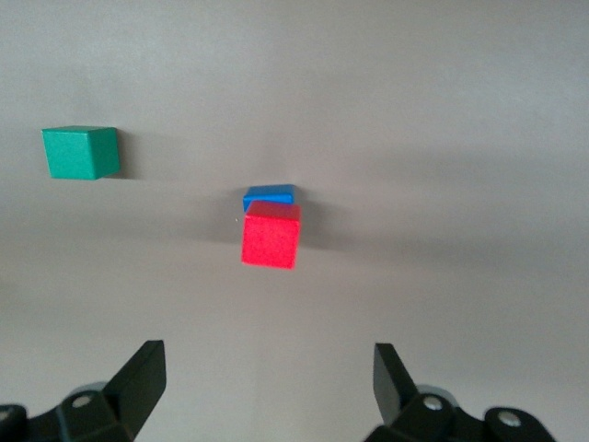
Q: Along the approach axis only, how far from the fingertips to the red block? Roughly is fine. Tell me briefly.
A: Still 16 centimeters.
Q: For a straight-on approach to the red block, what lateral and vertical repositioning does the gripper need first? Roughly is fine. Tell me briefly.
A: Roughly 1 centimeter to the left and 4 centimeters up.
